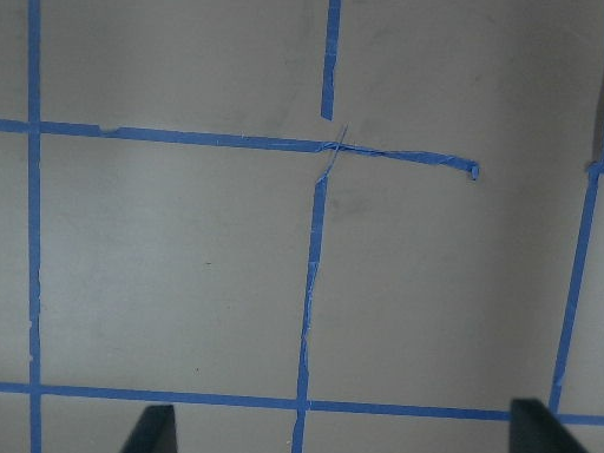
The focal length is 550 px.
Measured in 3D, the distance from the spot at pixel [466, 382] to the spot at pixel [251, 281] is 22.1cm.
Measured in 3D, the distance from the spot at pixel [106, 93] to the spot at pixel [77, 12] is 6.8cm.
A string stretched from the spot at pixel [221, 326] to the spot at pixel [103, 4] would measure 29.0cm.
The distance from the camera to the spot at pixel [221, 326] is 49.4cm.
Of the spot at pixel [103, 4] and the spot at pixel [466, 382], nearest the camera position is the spot at pixel [103, 4].
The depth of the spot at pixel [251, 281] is 48.7cm.
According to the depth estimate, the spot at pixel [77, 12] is 44.0cm from the camera.
